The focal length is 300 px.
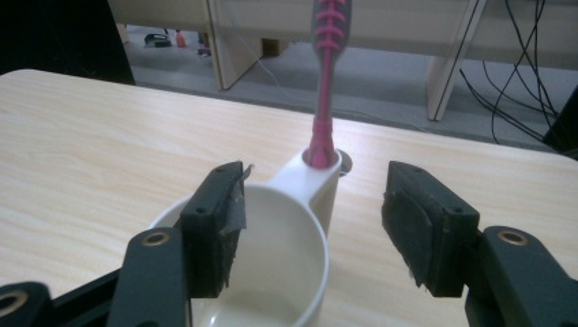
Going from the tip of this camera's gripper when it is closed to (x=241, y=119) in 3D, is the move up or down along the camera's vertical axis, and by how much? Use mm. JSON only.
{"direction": "up", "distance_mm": 62}

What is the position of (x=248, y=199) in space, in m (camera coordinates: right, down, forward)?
(-0.019, 0.017, 0.143)

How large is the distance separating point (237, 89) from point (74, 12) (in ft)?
2.82

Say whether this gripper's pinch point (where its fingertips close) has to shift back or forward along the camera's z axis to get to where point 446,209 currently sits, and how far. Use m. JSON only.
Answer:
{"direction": "back", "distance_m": 0.042}

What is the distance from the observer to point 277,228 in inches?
5.70

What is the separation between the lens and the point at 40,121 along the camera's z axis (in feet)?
1.20

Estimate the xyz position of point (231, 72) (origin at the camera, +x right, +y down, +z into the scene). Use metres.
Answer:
(-0.346, -0.547, 1.776)

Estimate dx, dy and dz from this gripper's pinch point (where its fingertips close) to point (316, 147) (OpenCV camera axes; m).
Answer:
(0.004, -0.014, 0.026)

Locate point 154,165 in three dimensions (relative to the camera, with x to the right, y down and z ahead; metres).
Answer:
(-0.137, 0.002, 0.302)

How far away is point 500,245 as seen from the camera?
0.06m

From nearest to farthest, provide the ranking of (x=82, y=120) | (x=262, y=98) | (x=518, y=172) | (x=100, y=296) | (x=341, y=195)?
(x=100, y=296) → (x=341, y=195) → (x=518, y=172) → (x=82, y=120) → (x=262, y=98)

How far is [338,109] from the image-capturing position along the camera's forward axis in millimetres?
1637

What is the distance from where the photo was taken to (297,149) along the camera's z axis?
1.054ft

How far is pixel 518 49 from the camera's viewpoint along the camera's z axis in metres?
1.20

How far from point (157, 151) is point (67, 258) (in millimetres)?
131

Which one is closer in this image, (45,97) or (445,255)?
(445,255)

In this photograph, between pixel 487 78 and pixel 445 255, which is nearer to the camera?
pixel 445 255

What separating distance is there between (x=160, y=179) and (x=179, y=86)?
5.664ft

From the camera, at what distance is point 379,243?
0.23 metres

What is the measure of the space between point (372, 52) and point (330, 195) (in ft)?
7.65

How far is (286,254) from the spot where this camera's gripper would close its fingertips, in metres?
0.06

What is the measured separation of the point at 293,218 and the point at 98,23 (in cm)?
136.8

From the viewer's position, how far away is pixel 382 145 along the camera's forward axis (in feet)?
1.07

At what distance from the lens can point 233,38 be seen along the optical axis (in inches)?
67.09

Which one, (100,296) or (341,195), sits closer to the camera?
(100,296)

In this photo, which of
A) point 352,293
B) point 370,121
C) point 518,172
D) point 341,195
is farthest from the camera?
point 370,121

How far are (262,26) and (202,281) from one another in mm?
1580
